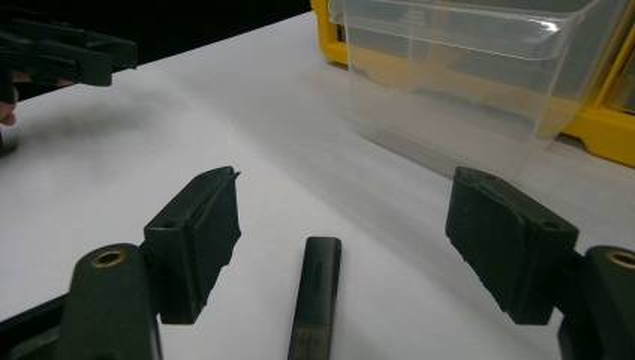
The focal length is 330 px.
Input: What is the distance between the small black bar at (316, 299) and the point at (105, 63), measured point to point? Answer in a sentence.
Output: The distance is about 21.3 centimetres.
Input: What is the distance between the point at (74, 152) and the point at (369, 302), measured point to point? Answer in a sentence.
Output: The distance is about 27.0 centimetres.
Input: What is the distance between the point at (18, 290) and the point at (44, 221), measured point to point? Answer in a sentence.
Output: The distance is about 5.4 centimetres.
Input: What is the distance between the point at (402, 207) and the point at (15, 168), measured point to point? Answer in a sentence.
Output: The distance is about 29.9 centimetres.
